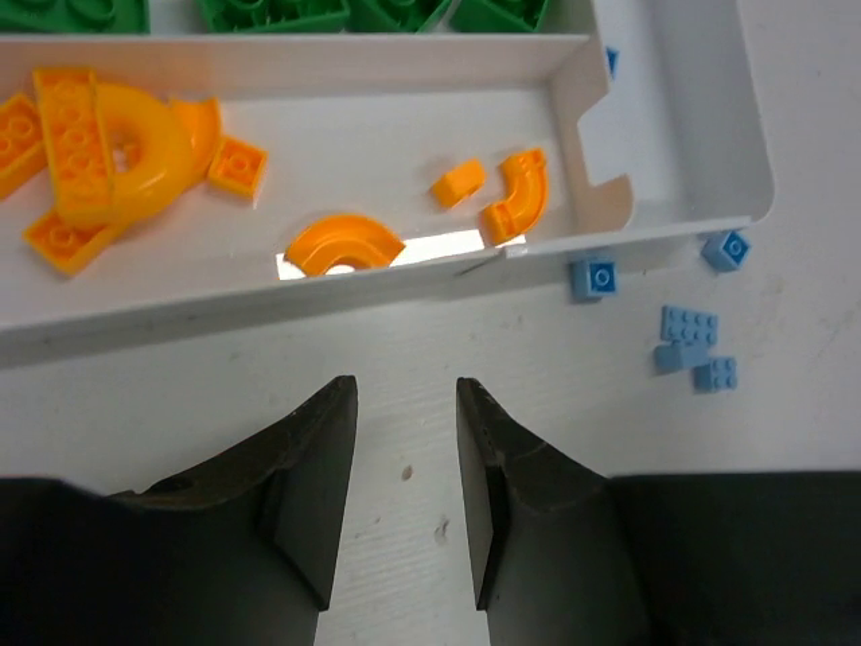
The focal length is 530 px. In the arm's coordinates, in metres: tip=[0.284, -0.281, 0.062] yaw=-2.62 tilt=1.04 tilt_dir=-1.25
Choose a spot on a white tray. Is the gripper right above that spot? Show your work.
White tray: pixel (359, 120)
Spot straight below the gripper: (370, 389)
Offset right in the image ~ -0.007 m
Offset up in the image ~ 0.103 m
Image right, in the arm's axes = (cos(yaw), sin(yaw)) = (cos(-2.62), sin(-2.62)) = (-0.867, -0.498)
Image up, in the arm's axes = (-sin(yaw), cos(yaw)) = (0.498, -0.867)
Move = offset right * image right + offset up * image up = -0.007 * (-0.867, -0.498) + 0.103 * (0.498, -0.867) = (0.057, -0.086) m
New position = tip + move = (0.284, -0.281) + (0.057, -0.086) = (0.341, -0.367) m
Distance to move = sqrt(0.057**2 + (-0.086)**2) = 0.103 m
Lined up (within 0.02 m)? 0.103 >= 0.02, so no
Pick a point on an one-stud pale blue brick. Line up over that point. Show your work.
One-stud pale blue brick: pixel (724, 252)
Spot straight below the gripper: (370, 389)
Offset right in the image ~ 0.170 m
Offset up in the image ~ 0.065 m
Image right, in the arm's axes = (cos(yaw), sin(yaw)) = (cos(-2.62), sin(-2.62)) = (-0.867, -0.498)
Image up, in the arm's axes = (-sin(yaw), cos(yaw)) = (0.498, -0.867)
Move = offset right * image right + offset up * image up = 0.170 * (-0.867, -0.498) + 0.065 * (0.498, -0.867) = (-0.115, -0.141) m
New position = tip + move = (0.284, -0.281) + (-0.115, -0.141) = (0.169, -0.422) m
Distance to move = sqrt((-0.115)**2 + (-0.141)**2) = 0.182 m
Lined up already (within 0.02 m)? 0.182 >= 0.02, so no
